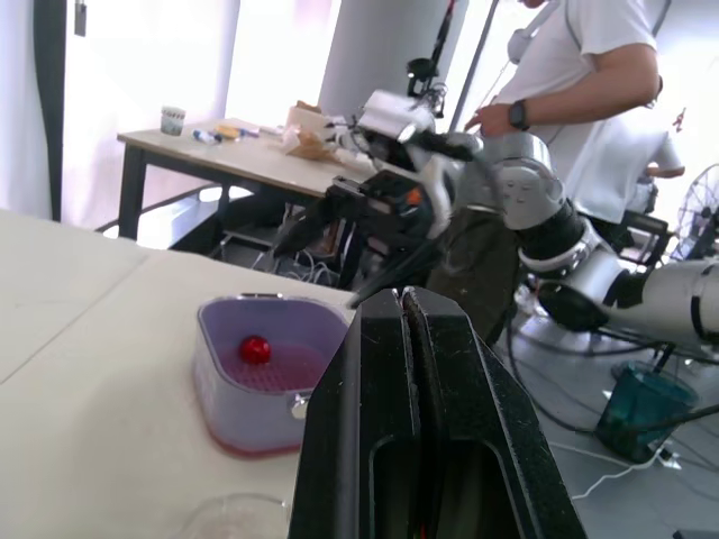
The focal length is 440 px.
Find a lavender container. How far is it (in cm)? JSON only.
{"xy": [253, 404], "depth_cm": 33.2}
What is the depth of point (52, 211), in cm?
109.8
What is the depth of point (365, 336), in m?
0.072
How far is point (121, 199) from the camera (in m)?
1.229
